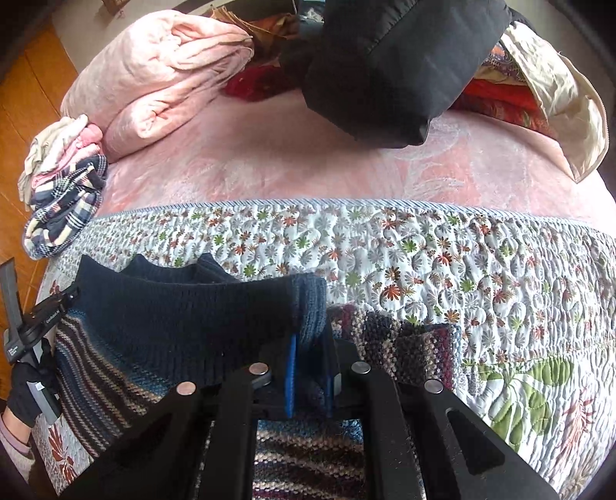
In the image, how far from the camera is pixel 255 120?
401 mm

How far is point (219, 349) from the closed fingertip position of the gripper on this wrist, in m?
0.064

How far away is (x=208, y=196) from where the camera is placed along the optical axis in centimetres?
30.7

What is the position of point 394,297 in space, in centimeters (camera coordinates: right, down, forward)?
(7.0, 3.0, 18.4)

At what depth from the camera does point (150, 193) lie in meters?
0.360

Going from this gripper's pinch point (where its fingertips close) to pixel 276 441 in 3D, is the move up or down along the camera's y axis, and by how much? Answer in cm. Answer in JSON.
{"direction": "down", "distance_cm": 7.8}

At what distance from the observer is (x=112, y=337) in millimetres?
157

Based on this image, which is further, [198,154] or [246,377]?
[198,154]

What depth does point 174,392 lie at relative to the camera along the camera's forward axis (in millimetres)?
58

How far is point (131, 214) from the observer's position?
336 mm

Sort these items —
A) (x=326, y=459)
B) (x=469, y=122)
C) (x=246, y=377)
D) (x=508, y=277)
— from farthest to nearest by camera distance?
(x=469, y=122)
(x=508, y=277)
(x=326, y=459)
(x=246, y=377)

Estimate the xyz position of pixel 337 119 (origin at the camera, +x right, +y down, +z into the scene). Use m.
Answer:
(0.035, -0.175, 0.254)

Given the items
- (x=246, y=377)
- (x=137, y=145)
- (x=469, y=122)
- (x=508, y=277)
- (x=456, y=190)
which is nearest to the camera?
(x=246, y=377)

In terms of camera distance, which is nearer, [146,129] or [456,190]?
[456,190]

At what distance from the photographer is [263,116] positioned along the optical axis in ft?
1.328

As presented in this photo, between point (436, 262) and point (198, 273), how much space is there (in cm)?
22.5

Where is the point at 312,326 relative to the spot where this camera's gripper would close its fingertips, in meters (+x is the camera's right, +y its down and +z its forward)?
(0.001, -0.004, -0.016)

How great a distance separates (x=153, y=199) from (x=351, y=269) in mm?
365

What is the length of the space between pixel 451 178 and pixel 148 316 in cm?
34.1

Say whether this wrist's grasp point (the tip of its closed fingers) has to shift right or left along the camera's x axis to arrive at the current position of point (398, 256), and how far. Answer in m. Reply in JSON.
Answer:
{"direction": "right", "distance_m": 0.079}

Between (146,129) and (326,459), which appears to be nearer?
(326,459)

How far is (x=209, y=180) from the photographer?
33.0 centimetres

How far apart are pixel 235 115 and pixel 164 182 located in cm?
22.2

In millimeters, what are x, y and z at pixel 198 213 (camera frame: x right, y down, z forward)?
(-148, -64, 288)

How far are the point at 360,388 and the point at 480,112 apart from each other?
497mm

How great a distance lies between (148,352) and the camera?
148mm

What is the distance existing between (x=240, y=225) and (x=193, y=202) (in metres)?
0.106
